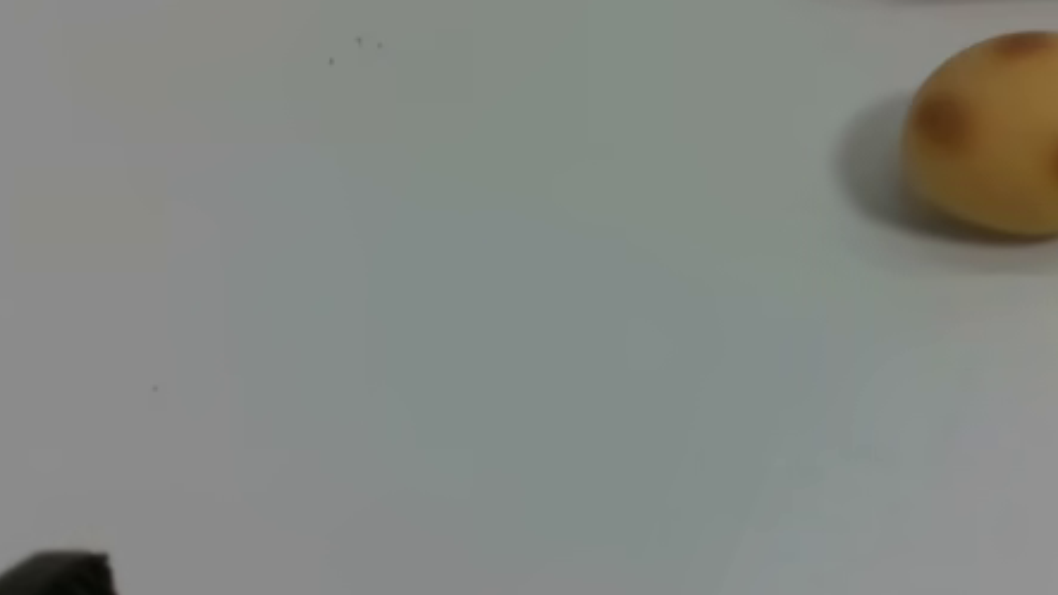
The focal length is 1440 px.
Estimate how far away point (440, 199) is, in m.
0.481
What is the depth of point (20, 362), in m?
0.444
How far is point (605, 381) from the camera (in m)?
0.435
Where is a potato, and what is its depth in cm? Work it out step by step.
Location: (1032, 132)
Edge pixels: (1029, 32), (1029, 235)
Size in pixels = 235 - 32 = 203 px
Real size ~ 6.2 cm
Distance from the camera = focal length * real size / size in pixels = 1440 * 6.2 / 203 = 44.0 cm
